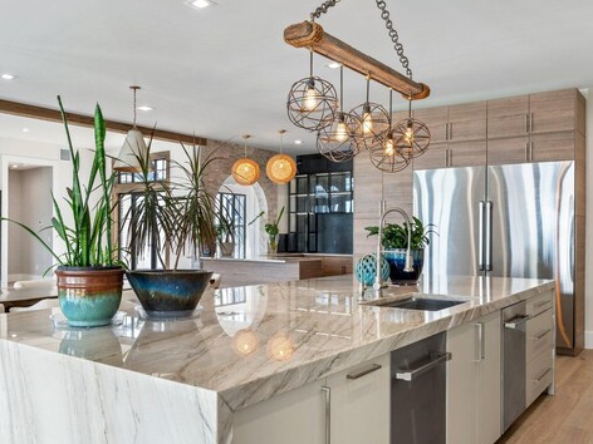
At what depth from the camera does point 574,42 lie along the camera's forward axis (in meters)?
4.31

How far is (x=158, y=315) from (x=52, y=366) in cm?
63

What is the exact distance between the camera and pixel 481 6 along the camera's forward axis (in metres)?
3.63

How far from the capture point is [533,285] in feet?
12.0

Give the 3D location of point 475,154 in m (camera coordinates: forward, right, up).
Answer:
(5.91, 1.90, 0.71)

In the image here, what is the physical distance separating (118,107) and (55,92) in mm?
819

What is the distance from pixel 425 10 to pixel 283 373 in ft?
10.1

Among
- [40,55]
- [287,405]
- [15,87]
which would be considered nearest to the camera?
[287,405]

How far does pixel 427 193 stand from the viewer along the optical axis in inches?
242

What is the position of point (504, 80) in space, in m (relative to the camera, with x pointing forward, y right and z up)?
(5.37, 1.99, 1.35)

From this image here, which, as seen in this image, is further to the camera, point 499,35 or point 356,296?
point 499,35

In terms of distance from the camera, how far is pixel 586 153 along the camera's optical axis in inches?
231

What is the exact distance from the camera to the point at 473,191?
5.87 m

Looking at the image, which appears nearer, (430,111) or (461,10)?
(461,10)

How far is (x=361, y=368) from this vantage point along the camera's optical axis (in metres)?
1.65

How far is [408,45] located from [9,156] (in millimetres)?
7743

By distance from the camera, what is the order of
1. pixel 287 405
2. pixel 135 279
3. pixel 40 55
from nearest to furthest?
pixel 287 405, pixel 135 279, pixel 40 55

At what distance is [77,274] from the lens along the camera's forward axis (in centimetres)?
170

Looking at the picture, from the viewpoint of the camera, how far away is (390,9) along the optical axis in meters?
3.61

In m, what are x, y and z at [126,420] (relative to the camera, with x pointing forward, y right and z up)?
(1.22, -0.40, -0.47)

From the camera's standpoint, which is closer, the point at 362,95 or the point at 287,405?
the point at 287,405

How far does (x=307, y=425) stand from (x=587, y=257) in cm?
539

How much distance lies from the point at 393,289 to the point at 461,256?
9.59 ft
